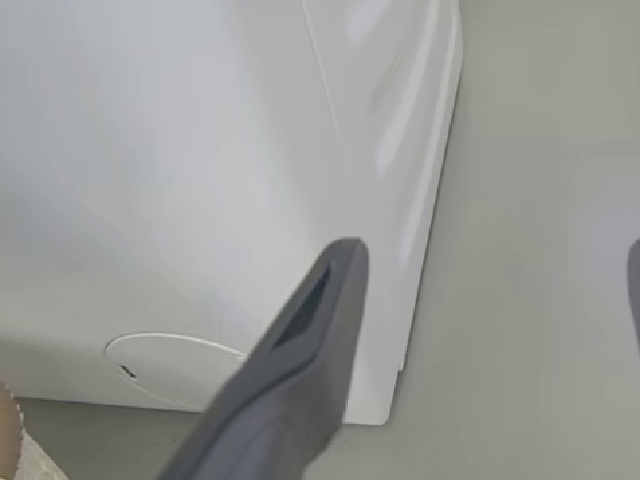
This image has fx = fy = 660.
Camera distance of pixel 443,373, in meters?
Somewhere near 0.463 meters.
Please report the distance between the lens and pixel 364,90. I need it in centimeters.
It's about 34.2 centimeters away.
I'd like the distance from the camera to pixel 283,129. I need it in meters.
About 0.255 meters.
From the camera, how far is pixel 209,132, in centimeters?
Pixel 209,132 sits about 25.3 centimeters away.
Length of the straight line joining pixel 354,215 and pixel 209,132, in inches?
Roughly 4.3 inches in a straight line.
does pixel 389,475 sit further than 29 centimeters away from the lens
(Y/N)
Y
